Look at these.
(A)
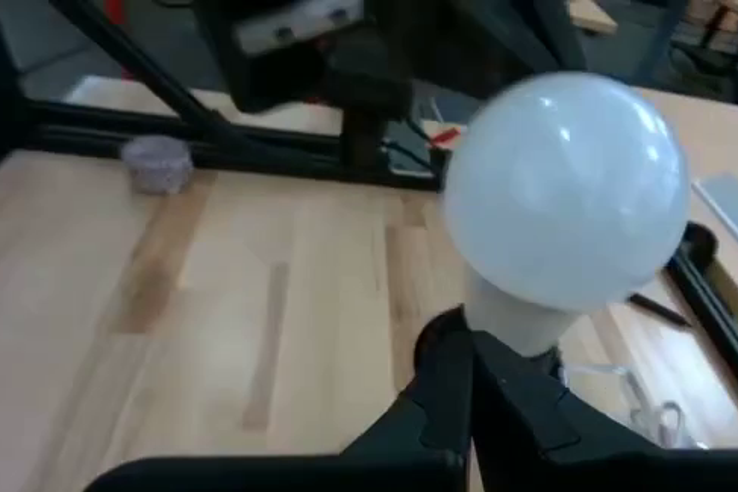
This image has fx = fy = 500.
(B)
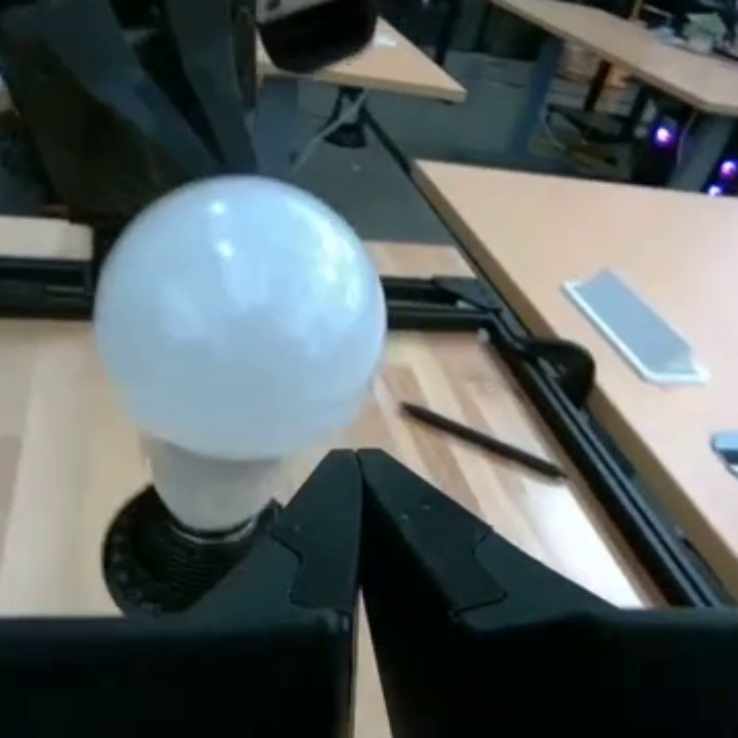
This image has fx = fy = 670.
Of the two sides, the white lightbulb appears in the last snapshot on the left.
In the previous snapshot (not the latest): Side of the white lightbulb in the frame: right.
